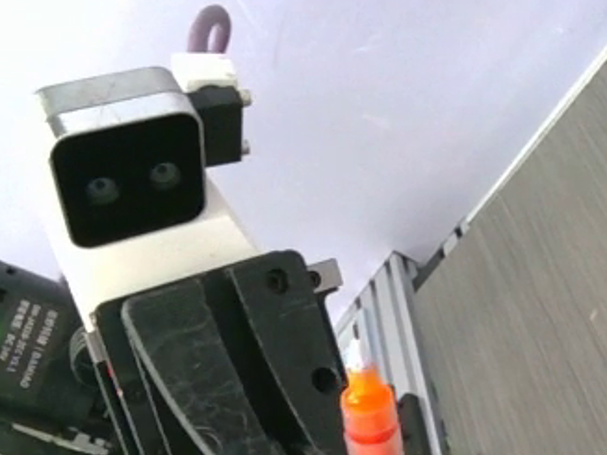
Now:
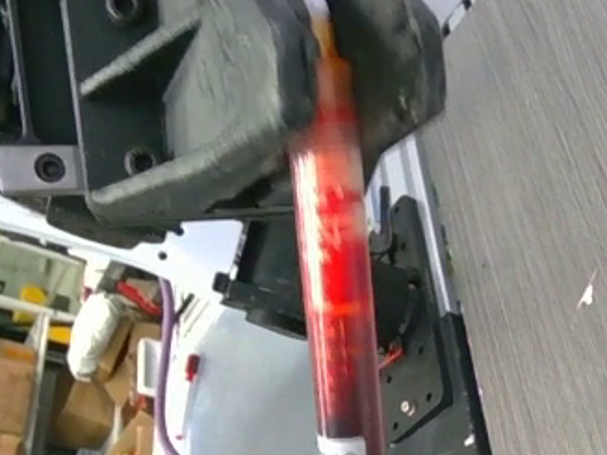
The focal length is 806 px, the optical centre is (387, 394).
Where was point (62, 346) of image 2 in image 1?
out of view
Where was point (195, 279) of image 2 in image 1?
out of view
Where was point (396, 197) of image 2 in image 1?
[400, 394]
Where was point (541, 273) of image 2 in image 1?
out of view
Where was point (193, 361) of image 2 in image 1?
out of view
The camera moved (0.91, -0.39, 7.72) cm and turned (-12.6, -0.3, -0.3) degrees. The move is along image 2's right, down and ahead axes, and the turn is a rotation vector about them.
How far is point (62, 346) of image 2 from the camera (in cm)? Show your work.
Match in image 1: out of view, so can't triangulate
Depth ~ 426.4 cm
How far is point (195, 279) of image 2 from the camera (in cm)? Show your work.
Match in image 1: out of view, so can't triangulate
Depth ~ 51.4 cm
